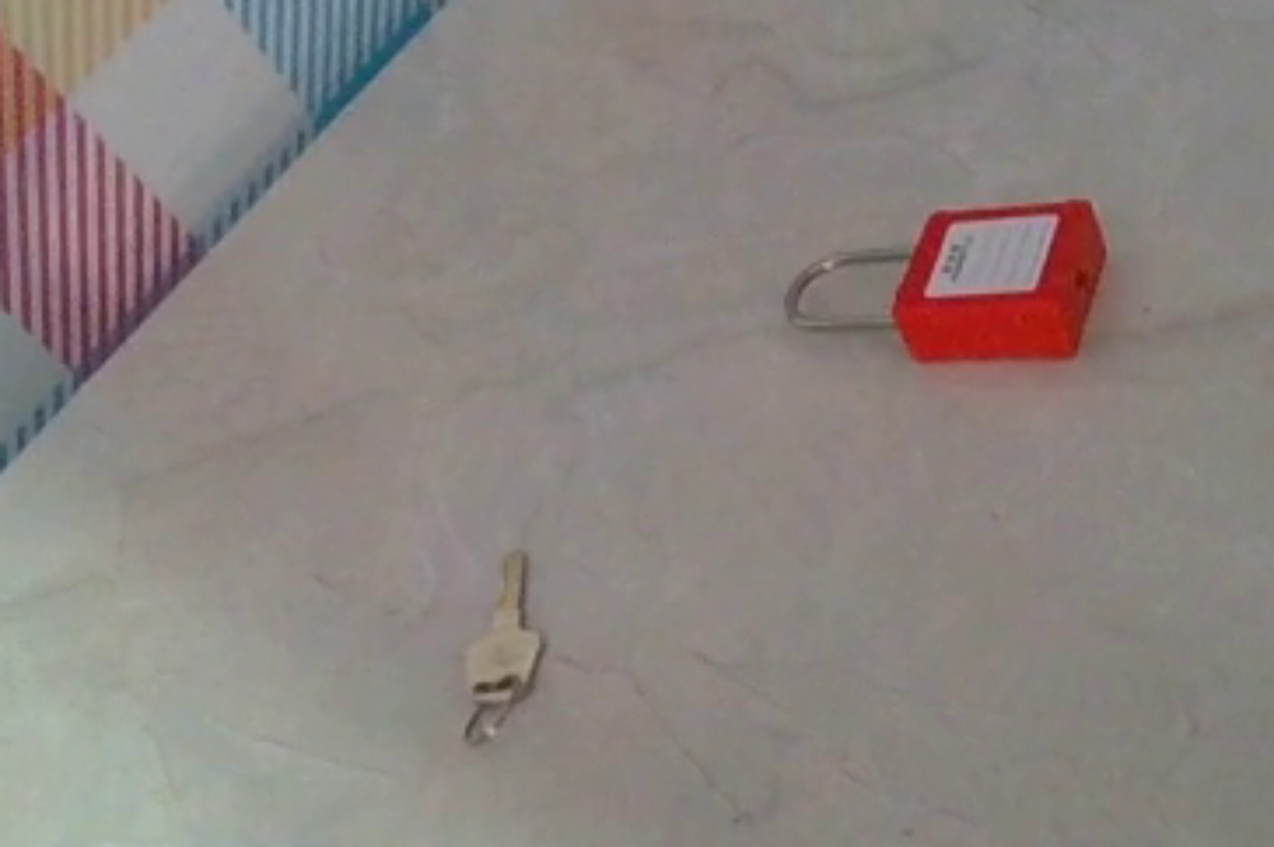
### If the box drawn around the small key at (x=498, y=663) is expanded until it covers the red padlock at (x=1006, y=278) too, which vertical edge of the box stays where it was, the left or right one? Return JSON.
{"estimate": "left"}

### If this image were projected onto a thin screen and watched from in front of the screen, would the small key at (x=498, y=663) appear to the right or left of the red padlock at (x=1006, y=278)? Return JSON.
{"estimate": "left"}

